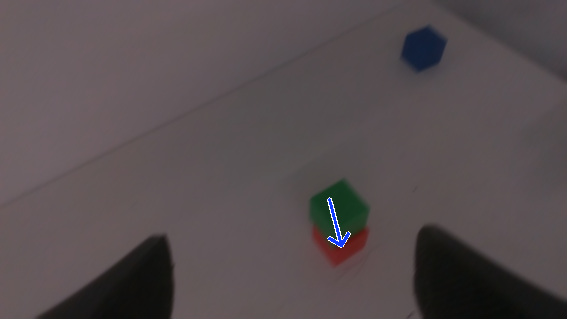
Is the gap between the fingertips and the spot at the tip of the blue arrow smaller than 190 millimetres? nope
